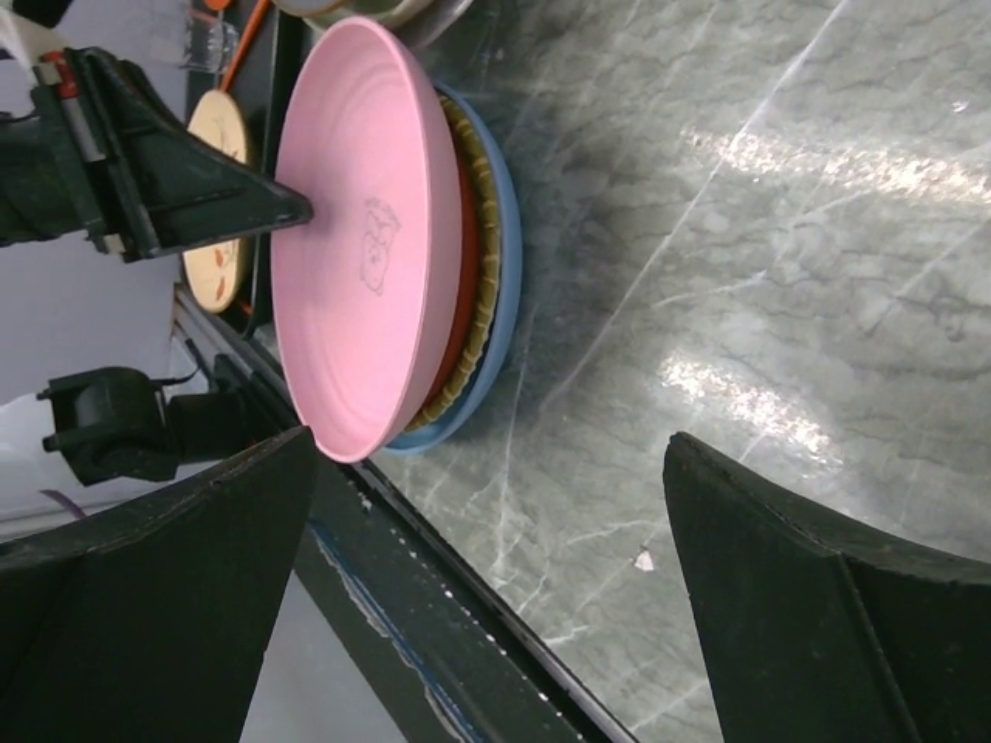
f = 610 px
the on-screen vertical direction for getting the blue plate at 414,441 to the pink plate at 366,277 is up
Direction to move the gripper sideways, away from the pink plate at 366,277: right.
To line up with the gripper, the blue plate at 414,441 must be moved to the right in this image.
